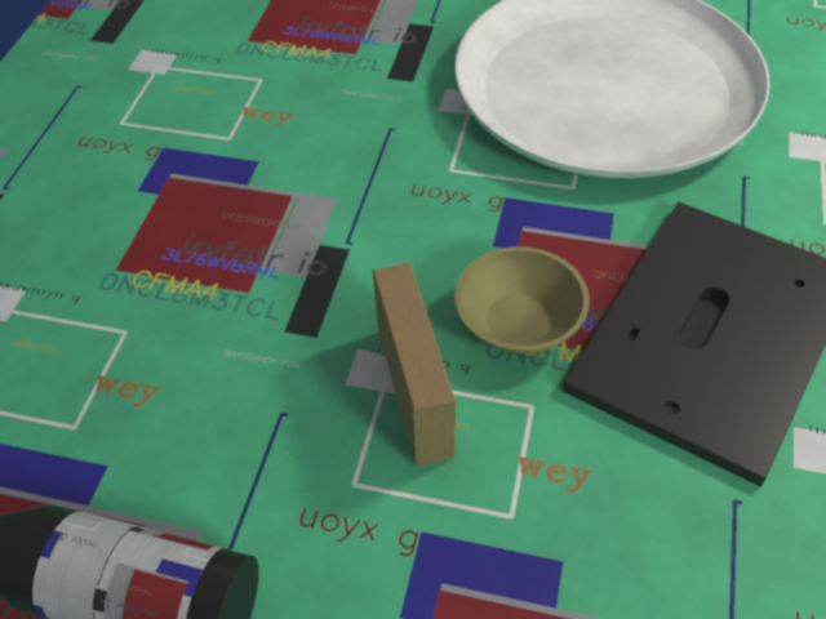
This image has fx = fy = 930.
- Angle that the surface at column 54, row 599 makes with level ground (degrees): 56
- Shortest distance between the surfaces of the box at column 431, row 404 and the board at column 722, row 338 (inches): 2.9
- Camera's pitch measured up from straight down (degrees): 39
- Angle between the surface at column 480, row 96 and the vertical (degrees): 65
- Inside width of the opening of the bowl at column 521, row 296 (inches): 2.9
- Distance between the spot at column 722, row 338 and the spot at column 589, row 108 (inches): 9.0
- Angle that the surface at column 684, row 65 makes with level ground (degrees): 0
